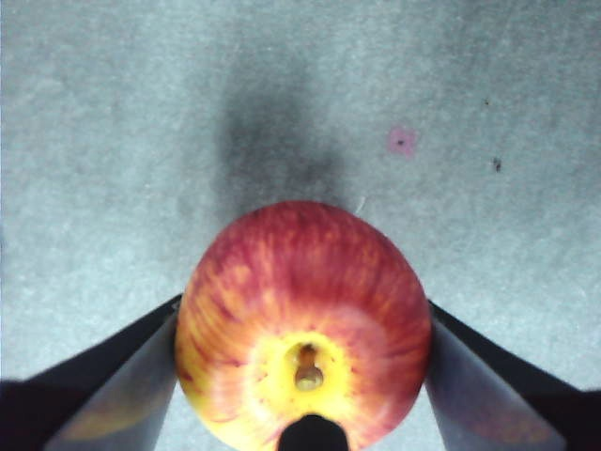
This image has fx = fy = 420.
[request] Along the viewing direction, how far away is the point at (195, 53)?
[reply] approx. 15.0 centimetres
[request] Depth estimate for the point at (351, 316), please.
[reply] approx. 9.9 centimetres
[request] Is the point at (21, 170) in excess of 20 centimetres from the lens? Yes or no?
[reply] no
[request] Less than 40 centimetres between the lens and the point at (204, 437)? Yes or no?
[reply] yes
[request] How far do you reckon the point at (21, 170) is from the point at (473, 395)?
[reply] approx. 16.5 centimetres
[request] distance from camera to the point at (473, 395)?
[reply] approx. 9.5 centimetres
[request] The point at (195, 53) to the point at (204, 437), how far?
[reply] approx. 15.3 centimetres
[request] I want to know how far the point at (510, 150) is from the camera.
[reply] approx. 16.0 centimetres
